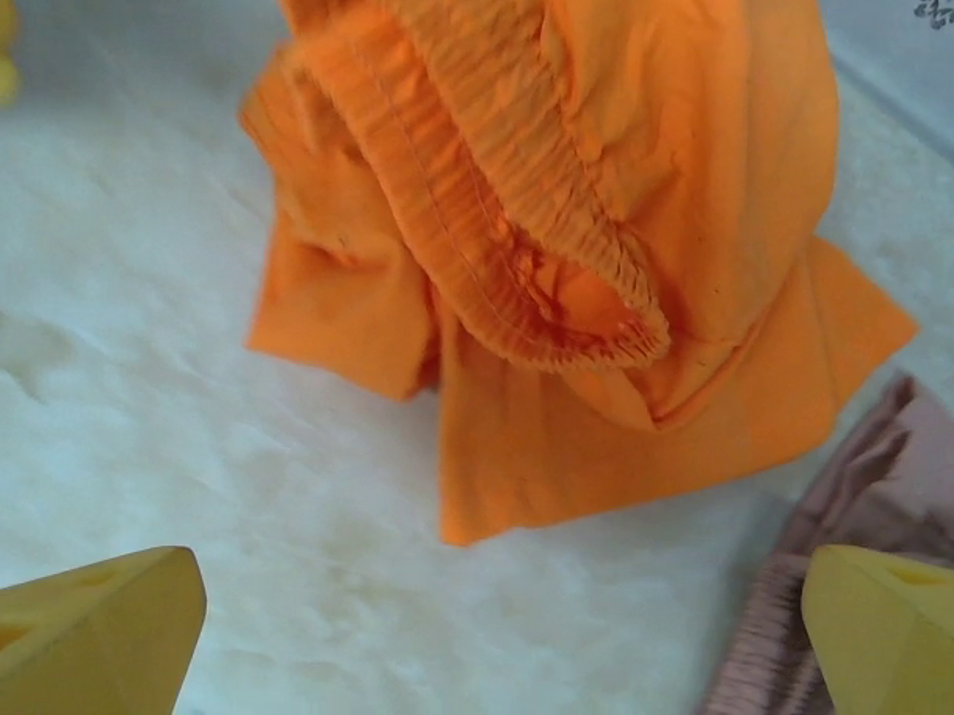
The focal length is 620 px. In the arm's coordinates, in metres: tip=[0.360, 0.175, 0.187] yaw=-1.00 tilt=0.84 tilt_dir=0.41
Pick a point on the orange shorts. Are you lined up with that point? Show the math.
Orange shorts: pixel (555, 173)
Where the gripper would land if lowered straight down: (425, 584)
Gap right in the image ≈ 0.029 m
Gap up in the image ≈ 0.125 m
Image right, in the arm's axes = (cos(yaw), sin(yaw)) = (cos(-1.00), sin(-1.00)) = (0.540, -0.841)
Image up, in the arm's axes = (-sin(yaw), cos(yaw)) = (0.841, 0.540)
Move = gap right × image right + gap up × image up = 0.029 × (0.540, -0.841) + 0.125 × (0.841, 0.540) = (0.121, 0.043) m
New position = tip + move = (0.360, 0.175) + (0.121, 0.043) = (0.481, 0.218) m
Length of the move = √(0.121² + 0.043²) = 0.128 m
Lined up (within 0.02 m)? 0.128 ≥ 0.02, so no
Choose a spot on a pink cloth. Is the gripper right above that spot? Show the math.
Pink cloth: pixel (910, 486)
Where the gripper would land if lowered straight down: (425, 584)
Gap right in the image ≈ 0.224 m
Gap up in the image ≈ 0.042 m
Image right, in the arm's axes = (cos(yaw), sin(yaw)) = (cos(-1.00), sin(-1.00)) = (0.540, -0.841)
Image up, in the arm's axes = (-sin(yaw), cos(yaw)) = (0.841, 0.540)
Move = gap right × image right + gap up × image up = 0.224 × (0.540, -0.841) + 0.042 × (0.841, 0.540) = (0.156, -0.166) m
New position = tip + move = (0.360, 0.175) + (0.156, -0.166) = (0.516, 0.009) m
Length of the move = √(0.156² + (-0.166)²) = 0.228 m
Lined up (within 0.02 m)? 0.228 ≥ 0.02, so no
